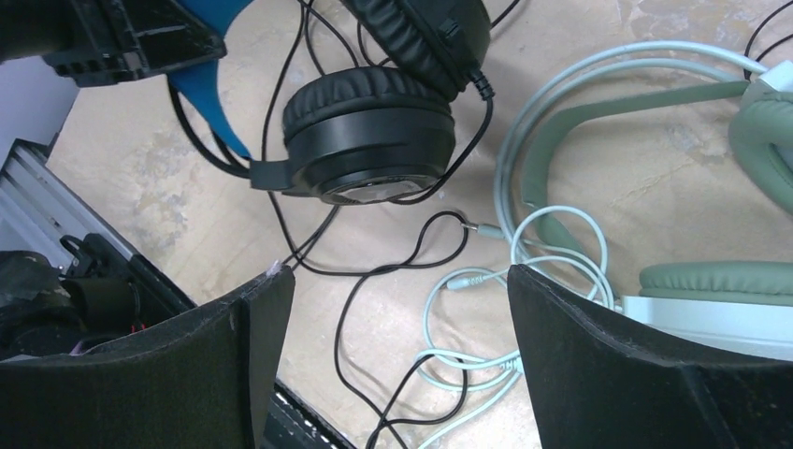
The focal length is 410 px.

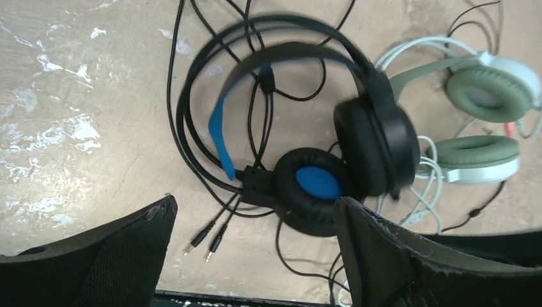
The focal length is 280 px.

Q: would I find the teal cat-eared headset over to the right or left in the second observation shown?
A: right
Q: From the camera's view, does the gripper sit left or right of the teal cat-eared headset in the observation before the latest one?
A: left
